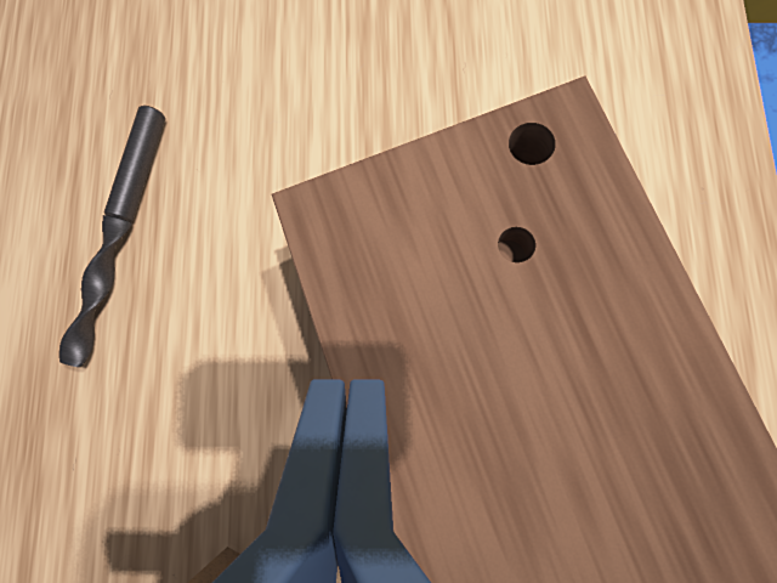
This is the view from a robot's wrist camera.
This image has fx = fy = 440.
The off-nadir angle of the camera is 11 deg.
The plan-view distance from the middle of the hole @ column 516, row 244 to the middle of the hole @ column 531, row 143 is 3.3 centimeters.
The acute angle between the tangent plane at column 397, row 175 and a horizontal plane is 0 deg.
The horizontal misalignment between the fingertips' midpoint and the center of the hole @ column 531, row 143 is 9.3 centimeters.
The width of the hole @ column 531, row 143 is 1.4 centimeters.
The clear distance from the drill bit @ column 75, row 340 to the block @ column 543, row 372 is 8.8 centimeters.
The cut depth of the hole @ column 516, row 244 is 1.4 centimeters.
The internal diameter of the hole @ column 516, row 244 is 1.1 centimeters.
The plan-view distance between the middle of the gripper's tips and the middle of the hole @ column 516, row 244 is 6.4 centimeters.
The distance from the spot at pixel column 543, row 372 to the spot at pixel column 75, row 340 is 19.3 centimeters.
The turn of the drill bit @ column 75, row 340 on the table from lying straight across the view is 78 deg.
